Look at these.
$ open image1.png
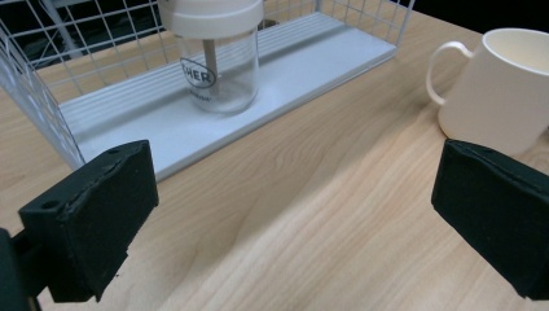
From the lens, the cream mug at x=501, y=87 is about 22.6 cm away.
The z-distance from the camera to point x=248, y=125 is 27.3 cm.
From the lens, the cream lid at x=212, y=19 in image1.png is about 19.8 cm away.
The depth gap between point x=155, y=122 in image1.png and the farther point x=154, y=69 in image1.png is 6.5 cm.
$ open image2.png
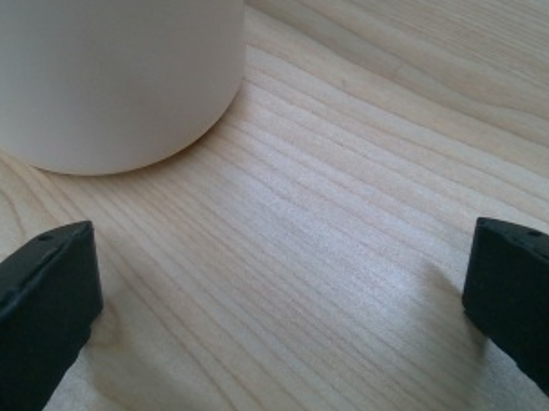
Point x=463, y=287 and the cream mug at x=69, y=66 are 10.1 cm apart.
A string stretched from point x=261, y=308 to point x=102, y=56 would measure 6.5 cm.
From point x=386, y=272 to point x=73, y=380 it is 7.9 cm.
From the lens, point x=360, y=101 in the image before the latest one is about 32.5 cm away.
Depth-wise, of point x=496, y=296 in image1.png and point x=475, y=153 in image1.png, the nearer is point x=475, y=153 in image1.png.
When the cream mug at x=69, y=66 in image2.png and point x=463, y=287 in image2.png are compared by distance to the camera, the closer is the cream mug at x=69, y=66 in image2.png.
